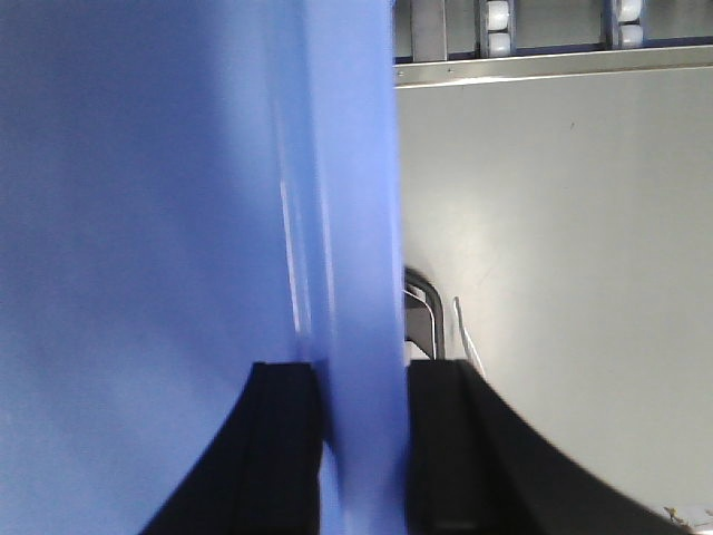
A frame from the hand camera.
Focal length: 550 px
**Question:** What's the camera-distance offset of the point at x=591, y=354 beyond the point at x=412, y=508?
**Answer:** About 34.3 inches.

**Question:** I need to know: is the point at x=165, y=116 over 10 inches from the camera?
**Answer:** No.

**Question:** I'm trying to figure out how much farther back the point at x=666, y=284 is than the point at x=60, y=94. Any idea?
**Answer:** About 31.6 inches.

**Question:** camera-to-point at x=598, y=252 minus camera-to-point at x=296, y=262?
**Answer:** About 31.0 inches.

